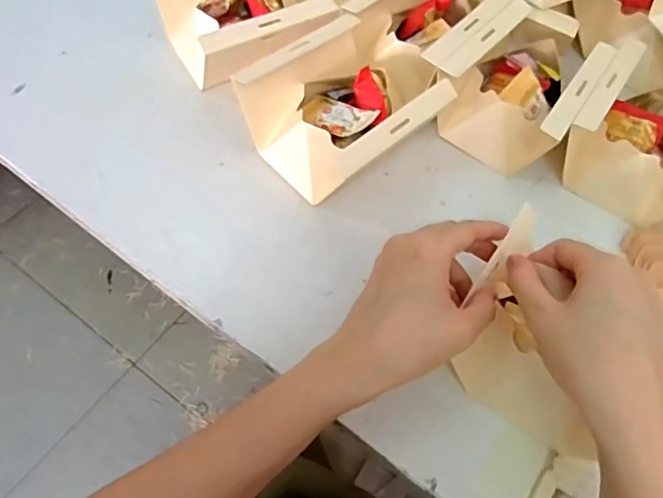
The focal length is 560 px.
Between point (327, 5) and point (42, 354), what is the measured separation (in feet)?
3.181

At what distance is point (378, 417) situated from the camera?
1.258 feet

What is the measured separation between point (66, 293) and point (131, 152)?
31.49 inches

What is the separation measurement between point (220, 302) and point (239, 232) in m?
0.060

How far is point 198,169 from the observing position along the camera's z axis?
48.2cm

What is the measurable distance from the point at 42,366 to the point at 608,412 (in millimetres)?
1120

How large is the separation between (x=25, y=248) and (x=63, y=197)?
861mm

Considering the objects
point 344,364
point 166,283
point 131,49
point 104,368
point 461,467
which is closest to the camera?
point 344,364

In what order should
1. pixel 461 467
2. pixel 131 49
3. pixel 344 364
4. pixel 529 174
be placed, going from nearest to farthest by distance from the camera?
pixel 344 364 < pixel 461 467 < pixel 529 174 < pixel 131 49

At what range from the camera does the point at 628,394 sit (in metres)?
0.269

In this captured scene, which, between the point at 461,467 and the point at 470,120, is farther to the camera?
the point at 470,120

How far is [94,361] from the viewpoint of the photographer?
1120 mm

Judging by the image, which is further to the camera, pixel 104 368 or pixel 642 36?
pixel 104 368

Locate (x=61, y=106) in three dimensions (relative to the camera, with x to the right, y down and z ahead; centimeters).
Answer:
(-24.0, -12.8, 50.4)

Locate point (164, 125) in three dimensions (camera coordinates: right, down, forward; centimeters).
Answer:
(-14.8, -11.1, 50.1)

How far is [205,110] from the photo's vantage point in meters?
0.504

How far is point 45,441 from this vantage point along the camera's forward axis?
105.1 cm

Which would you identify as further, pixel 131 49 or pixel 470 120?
pixel 131 49

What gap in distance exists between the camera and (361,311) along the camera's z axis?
336 mm

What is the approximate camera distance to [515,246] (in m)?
0.381

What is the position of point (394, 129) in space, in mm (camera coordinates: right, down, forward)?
(47, -89, 410)

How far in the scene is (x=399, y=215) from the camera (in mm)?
466

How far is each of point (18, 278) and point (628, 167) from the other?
1.171 m
